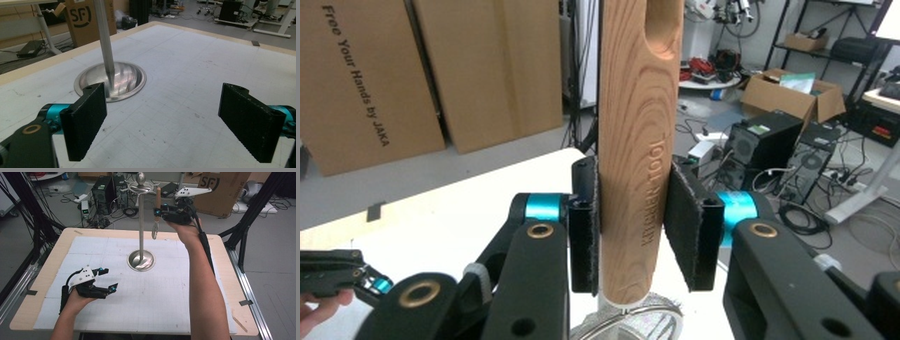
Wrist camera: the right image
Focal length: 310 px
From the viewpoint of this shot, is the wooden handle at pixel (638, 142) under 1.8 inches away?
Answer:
nope
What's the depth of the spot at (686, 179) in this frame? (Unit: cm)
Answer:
approximately 8.7 centimetres
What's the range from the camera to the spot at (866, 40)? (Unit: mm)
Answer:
approximately 2323 millimetres
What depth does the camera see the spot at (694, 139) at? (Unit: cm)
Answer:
approximately 223.8 centimetres
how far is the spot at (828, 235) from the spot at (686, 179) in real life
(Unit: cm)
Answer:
approximately 178.4 centimetres
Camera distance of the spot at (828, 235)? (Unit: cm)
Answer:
approximately 147.3 centimetres
